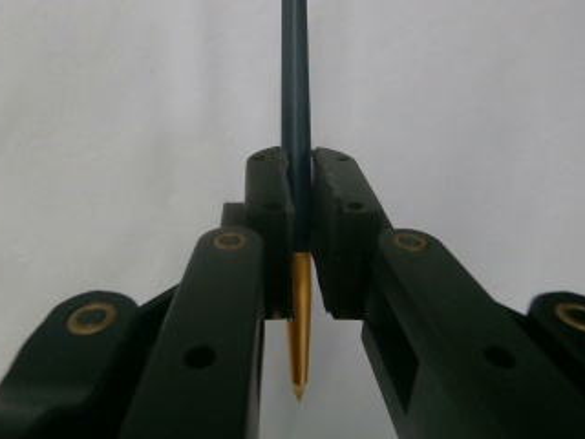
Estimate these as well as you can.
Q: How far is the spot at pixel <571, 26> from me, looking through this camera? Use a full sentence.
A: The camera sees the spot at pixel <571, 26> at a depth of 0.181 m.
Q: Estimate the camera's range to the spot at pixel <328, 416>. Use a full sentence.
A: The z-distance from the camera to the spot at pixel <328, 416> is 0.150 m.
Q: I'd like the distance from the camera to the spot at pixel <46, 75>. Use a full sentence.
A: From the viewpoint of this photo, the spot at pixel <46, 75> is 0.151 m away.
Q: Could you estimate how far the spot at pixel <63, 44> is from the camera? Use a full sentence.
A: The spot at pixel <63, 44> lies at roughly 0.153 m from the camera.
Q: which one is more distant the spot at pixel <408, 134> or the spot at pixel <247, 282>
Use a full sentence.
A: For the spot at pixel <408, 134> versus the spot at pixel <247, 282>, the deeper object is the spot at pixel <408, 134>.
Q: Guess how far the spot at pixel <289, 386> is from the lens. Use a full sentence.
A: The spot at pixel <289, 386> is at a depth of 0.150 m.
